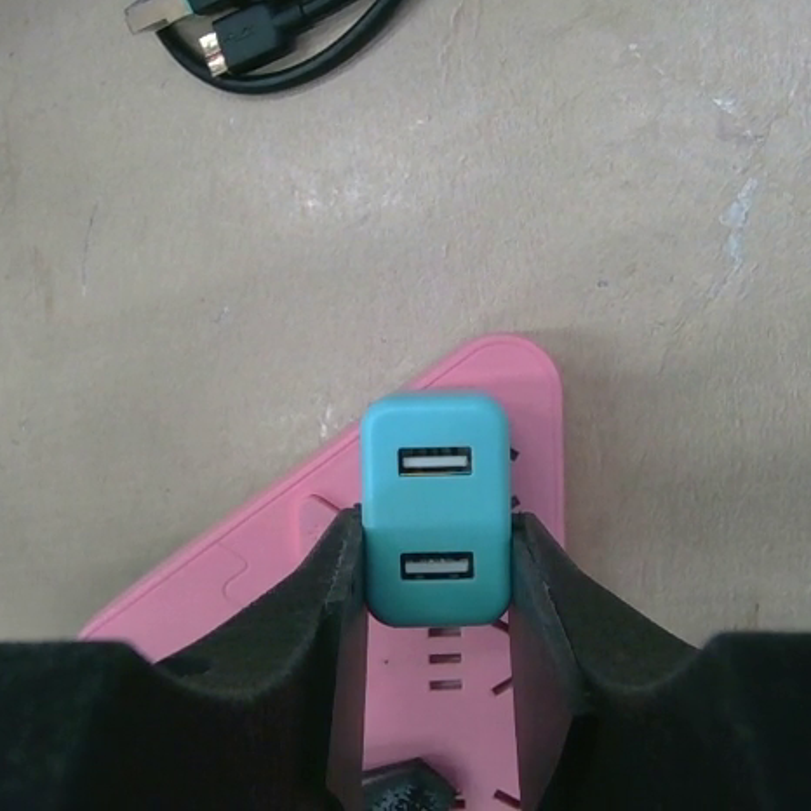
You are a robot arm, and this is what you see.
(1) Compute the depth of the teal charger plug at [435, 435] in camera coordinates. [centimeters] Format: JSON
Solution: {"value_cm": 12.8}
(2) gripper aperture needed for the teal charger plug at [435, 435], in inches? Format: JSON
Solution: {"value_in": 1.0}
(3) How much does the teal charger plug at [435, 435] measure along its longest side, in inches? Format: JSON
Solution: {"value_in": 1.6}
